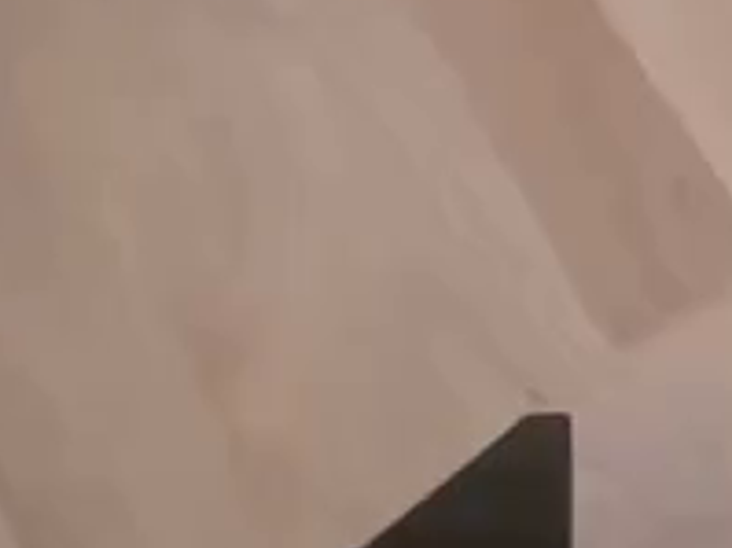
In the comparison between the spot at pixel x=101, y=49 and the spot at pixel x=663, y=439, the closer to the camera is the spot at pixel x=663, y=439.
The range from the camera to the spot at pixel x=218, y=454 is 12 in.
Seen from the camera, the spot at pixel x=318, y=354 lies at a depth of 12 in.
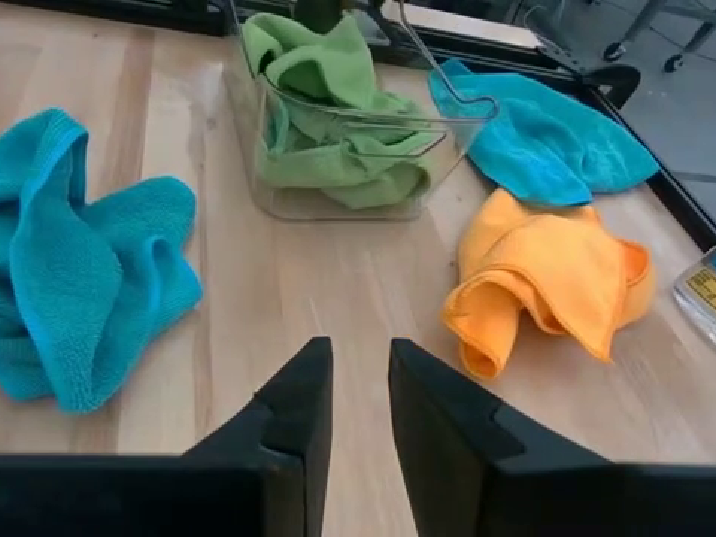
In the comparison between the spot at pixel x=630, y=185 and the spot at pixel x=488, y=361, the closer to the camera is the spot at pixel x=488, y=361.
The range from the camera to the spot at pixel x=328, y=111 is 12 in.
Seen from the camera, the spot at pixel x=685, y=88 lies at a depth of 128 in.
